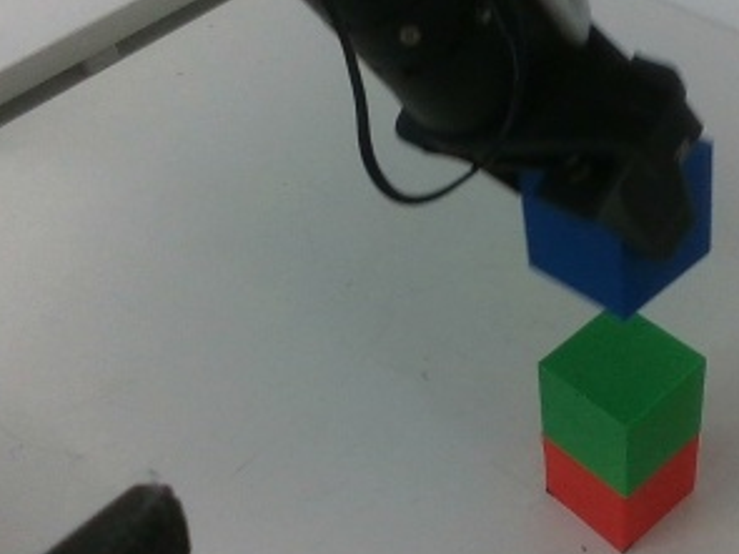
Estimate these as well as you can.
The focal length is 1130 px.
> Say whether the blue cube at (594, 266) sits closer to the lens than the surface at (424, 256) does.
yes
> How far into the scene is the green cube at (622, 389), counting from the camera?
445 mm
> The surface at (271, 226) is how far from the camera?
691 mm
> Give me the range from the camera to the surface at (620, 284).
381 mm
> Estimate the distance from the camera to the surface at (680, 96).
314 mm
